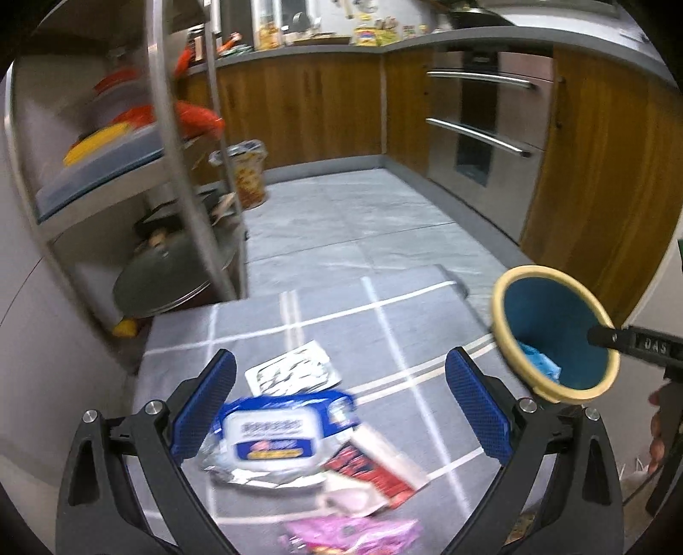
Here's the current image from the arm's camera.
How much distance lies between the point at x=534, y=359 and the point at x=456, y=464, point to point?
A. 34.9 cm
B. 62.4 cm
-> A
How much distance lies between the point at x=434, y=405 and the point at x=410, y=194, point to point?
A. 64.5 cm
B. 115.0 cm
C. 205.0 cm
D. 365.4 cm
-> B
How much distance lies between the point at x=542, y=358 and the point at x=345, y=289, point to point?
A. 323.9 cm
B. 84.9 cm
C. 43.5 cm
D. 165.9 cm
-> C
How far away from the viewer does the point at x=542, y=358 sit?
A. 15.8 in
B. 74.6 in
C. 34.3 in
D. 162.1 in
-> A
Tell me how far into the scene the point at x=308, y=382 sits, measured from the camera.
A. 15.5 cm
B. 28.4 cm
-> B
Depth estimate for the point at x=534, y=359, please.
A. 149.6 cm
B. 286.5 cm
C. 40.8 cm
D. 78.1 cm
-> C
